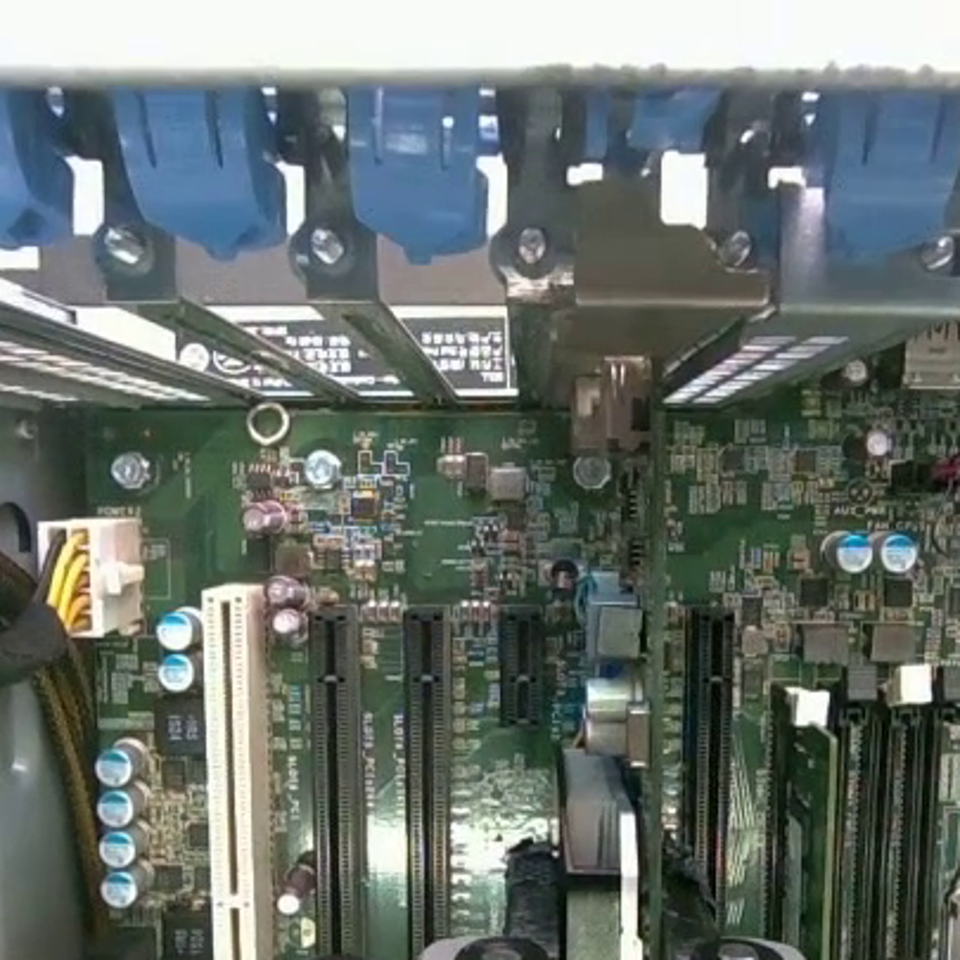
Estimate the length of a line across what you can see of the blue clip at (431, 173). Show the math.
True size ≈ 1.2 cm
Opposite edges: (349, 176), (482, 172)
Size in the image = √((482 − 349)² + (176 − 172)²) = 133 px
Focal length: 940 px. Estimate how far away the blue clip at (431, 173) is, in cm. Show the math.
Depth = focal length × true size / size in the image = 940 × 1.2 / 133 = 8.5 cm
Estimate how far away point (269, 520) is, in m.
0.20
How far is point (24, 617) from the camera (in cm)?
16.3
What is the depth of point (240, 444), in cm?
20.1
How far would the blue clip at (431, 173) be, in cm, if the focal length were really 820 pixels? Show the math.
Depth = focal length × true size / size in the image = 820 × 1.2 / 133 = 7.4 cm
